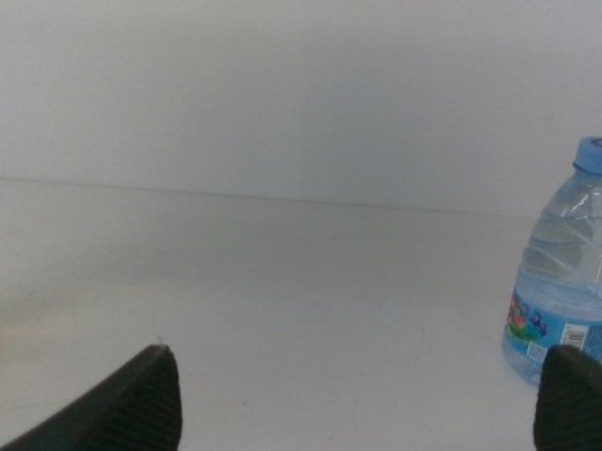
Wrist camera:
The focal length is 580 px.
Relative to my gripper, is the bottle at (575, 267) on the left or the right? Right
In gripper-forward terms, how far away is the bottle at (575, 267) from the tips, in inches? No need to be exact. 9 in
